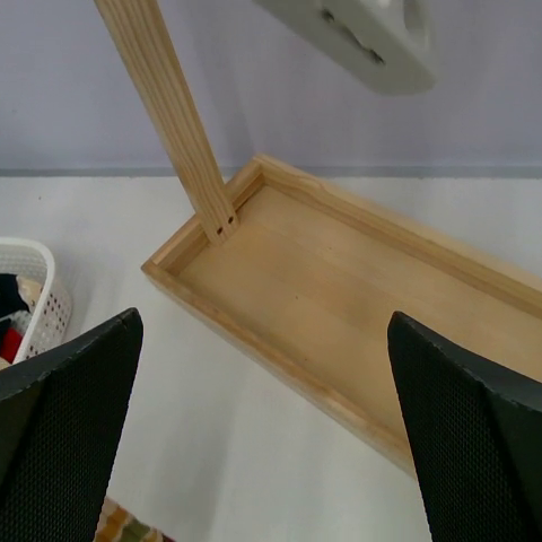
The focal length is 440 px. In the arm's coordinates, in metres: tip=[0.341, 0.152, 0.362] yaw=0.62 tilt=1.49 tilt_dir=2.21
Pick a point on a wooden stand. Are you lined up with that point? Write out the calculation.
Wooden stand: pixel (304, 288)
Going straight down, the gripper lands at: (336, 492)
Error right in the image ~ -0.022 m
Error up in the image ~ 0.228 m
Image right, in the arm's axes = (cos(yaw), sin(yaw)) = (cos(0.62), sin(0.62)) = (0.814, 0.581)
Image up, in the arm's axes = (-sin(yaw), cos(yaw)) = (-0.581, 0.814)
Move = error right * image right + error up * image up = -0.022 * (0.814, 0.581) + 0.228 * (-0.581, 0.814) = (-0.150, 0.173) m
New position = tip + move = (0.341, 0.152) + (-0.150, 0.173) = (0.191, 0.325) m
Distance to move = sqrt((-0.150)**2 + 0.173**2) = 0.229 m
Lined up (within 0.02 m)? 0.229 >= 0.02, so no
